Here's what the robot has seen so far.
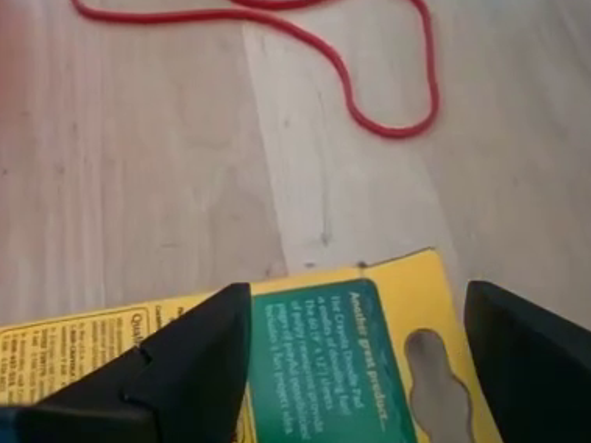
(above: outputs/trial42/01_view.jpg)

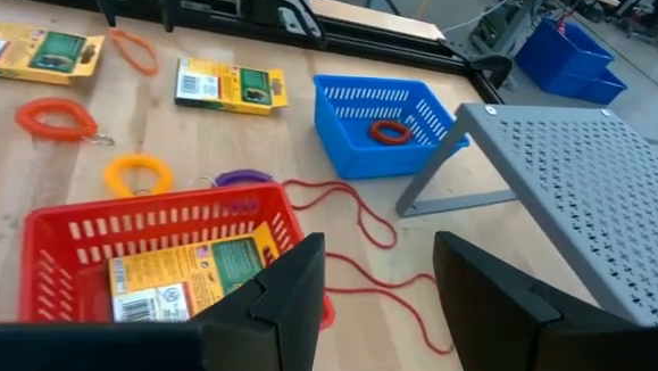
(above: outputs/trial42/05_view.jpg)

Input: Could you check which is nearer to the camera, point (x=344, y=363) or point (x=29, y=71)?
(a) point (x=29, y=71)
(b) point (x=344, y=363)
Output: (b) point (x=344, y=363)
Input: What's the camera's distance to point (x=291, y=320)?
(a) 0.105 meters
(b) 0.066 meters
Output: (b) 0.066 meters
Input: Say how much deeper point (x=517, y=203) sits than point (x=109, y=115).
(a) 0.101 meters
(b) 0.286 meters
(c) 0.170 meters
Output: (a) 0.101 meters
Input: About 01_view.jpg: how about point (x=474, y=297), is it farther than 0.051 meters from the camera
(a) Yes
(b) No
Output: (a) Yes
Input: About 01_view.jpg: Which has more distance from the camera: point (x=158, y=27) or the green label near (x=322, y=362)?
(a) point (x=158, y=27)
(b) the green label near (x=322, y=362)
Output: (a) point (x=158, y=27)
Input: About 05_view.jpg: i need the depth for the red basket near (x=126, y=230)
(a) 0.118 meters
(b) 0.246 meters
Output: (b) 0.246 meters
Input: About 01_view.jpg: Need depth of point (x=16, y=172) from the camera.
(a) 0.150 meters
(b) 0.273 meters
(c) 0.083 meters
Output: (a) 0.150 meters
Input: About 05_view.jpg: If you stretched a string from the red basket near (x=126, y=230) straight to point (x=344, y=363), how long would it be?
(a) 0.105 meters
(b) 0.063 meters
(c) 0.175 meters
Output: (c) 0.175 meters
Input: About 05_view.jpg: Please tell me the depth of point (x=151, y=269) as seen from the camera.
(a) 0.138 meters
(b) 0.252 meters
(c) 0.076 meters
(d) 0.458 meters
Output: (b) 0.252 meters
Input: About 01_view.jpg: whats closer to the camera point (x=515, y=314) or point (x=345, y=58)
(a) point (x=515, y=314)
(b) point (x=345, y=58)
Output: (a) point (x=515, y=314)
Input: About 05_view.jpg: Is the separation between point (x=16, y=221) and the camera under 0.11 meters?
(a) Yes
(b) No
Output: (b) No
